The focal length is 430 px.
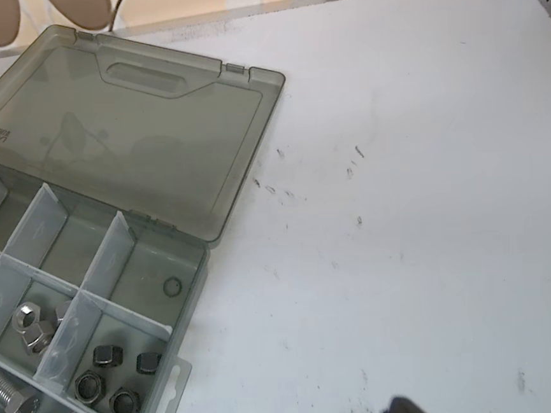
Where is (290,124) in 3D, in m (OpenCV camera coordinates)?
(0.011, -0.077, 0.436)

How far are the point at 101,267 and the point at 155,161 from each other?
12.4 cm

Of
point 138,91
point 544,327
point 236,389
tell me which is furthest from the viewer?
point 138,91

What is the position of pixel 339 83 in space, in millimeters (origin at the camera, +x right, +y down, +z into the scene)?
(61, -120, 462)

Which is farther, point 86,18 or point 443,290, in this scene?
point 86,18

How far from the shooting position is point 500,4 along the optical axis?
20.46 inches

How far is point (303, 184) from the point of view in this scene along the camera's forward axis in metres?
0.41

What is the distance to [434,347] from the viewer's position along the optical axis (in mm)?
351

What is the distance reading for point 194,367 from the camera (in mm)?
329

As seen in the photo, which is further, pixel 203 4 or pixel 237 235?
pixel 203 4

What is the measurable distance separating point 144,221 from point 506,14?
43.4cm

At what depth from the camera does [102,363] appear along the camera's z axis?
1.007 ft

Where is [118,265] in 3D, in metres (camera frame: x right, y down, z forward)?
(-0.131, 0.047, 0.342)

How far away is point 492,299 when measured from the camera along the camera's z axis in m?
0.37

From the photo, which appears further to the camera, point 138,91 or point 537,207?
point 138,91

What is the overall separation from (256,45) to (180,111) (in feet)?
0.39

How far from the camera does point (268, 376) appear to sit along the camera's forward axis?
0.33 metres

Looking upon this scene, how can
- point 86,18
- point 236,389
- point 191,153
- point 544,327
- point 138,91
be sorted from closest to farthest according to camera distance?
point 236,389 < point 544,327 < point 191,153 < point 138,91 < point 86,18

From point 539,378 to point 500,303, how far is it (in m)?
0.05

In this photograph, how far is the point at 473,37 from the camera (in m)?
0.50

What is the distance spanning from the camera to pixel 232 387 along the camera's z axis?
0.33 meters

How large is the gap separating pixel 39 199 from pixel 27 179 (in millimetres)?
44

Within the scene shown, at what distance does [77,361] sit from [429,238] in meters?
0.29
